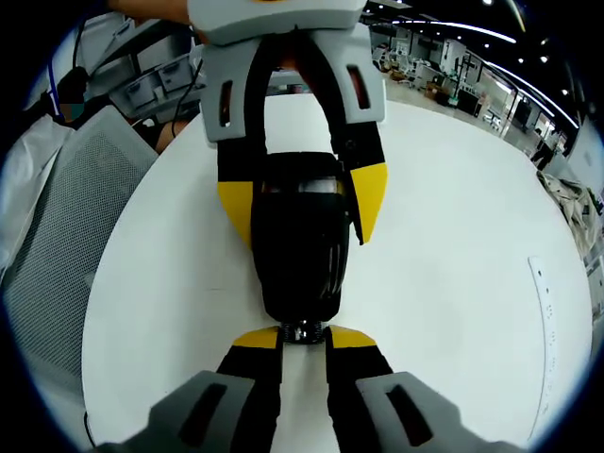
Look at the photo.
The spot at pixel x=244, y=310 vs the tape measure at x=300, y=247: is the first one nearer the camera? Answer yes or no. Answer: No.
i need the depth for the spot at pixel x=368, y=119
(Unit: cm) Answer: 8.5 cm.
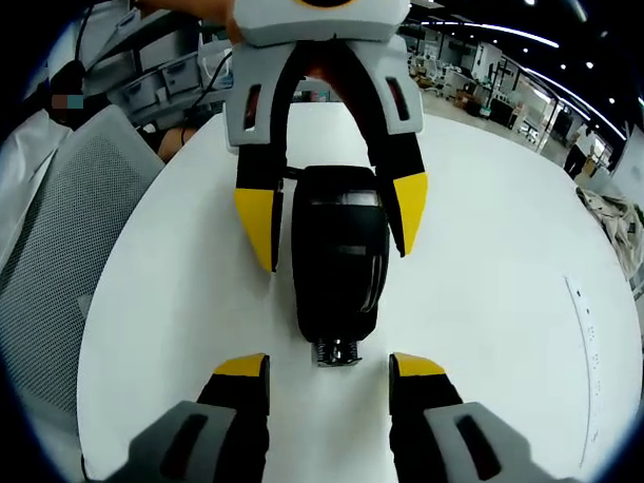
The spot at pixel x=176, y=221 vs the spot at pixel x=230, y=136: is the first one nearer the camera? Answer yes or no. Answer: No.
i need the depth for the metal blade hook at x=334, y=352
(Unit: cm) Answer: 11.4 cm.
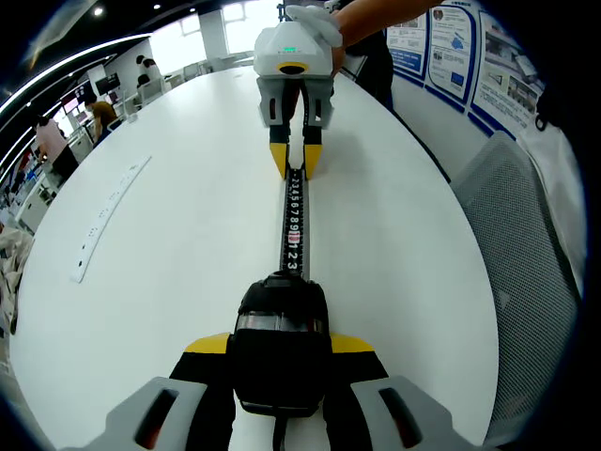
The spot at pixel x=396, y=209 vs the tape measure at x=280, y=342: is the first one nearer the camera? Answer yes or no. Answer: No.
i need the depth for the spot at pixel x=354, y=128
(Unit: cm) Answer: 34.4 cm.
